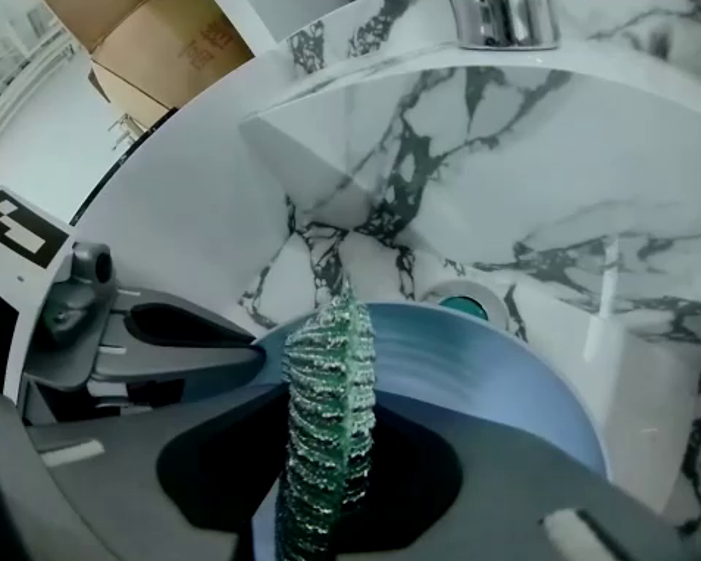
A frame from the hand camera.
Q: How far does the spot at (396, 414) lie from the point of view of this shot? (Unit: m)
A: 0.075 metres
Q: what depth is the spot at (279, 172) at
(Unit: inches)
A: 7.6 inches
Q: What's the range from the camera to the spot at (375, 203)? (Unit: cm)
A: 16.1 centimetres
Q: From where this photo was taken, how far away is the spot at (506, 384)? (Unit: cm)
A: 9.8 centimetres
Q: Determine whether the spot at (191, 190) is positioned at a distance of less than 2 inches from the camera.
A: no
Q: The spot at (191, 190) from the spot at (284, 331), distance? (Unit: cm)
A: 14.2 centimetres
